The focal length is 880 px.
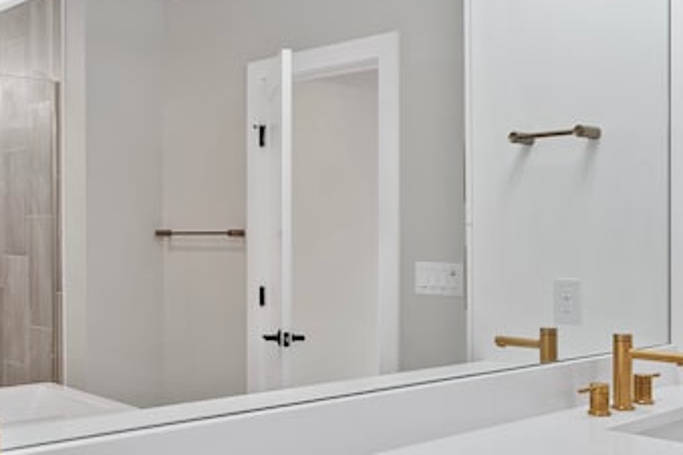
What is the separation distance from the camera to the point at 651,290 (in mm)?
2258

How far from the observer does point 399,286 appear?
1.61 m

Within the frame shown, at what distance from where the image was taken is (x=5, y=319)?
3.50ft

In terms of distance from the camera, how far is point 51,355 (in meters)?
1.12

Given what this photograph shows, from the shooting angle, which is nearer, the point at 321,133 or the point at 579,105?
the point at 321,133

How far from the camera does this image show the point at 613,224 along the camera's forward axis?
224 cm

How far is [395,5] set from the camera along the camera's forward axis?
1649mm

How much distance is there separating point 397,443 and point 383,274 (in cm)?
32

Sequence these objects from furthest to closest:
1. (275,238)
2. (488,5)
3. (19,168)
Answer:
(488,5), (275,238), (19,168)

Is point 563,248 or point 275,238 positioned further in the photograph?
point 563,248

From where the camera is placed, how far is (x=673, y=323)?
225 centimetres

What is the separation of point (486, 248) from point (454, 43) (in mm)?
439

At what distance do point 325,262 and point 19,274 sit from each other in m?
0.53

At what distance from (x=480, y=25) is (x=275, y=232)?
798mm

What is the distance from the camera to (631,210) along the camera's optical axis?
2.26m

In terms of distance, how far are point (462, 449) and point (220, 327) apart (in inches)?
22.8

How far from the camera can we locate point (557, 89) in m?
2.15

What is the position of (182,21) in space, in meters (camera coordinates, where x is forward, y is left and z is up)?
(1.25, 0.23, 0.30)

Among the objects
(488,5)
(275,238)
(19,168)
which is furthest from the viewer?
(488,5)

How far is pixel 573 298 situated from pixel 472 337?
16.8 inches

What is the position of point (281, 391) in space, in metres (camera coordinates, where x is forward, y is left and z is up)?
(1.44, 0.10, -0.27)

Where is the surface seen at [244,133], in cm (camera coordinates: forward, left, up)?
(134, 15, 14)
